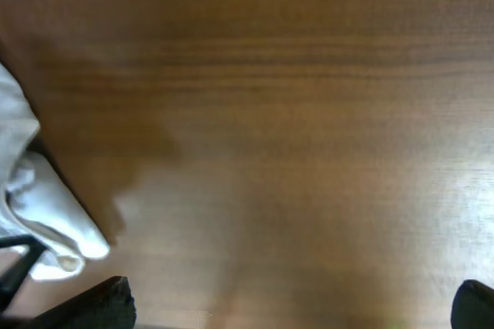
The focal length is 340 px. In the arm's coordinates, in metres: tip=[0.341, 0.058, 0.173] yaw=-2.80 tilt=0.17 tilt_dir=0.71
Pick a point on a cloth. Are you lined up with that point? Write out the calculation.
Cloth: pixel (1, 172)
Spot straight below the gripper: (333, 102)
Offset right in the picture ~ -0.279 m
Offset up in the picture ~ -0.065 m
Picture right, in the arm's axes = (cos(yaw), sin(yaw)) = (cos(-2.80), sin(-2.80)) = (-0.942, -0.335)
Picture up, in the arm's axes = (-sin(yaw), cos(yaw)) = (0.335, -0.942)
Move = offset right * picture right + offset up * picture up = -0.279 * (-0.942, -0.335) + (-0.065) * (0.335, -0.942) = (0.241, 0.155) m
Goal = tip + move = (0.341, 0.058) + (0.241, 0.155) = (0.582, 0.213) m
Distance to move = sqrt(0.241**2 + 0.155**2) = 0.287 m
Lined up (within 0.02 m)? 0.287 >= 0.02, so no
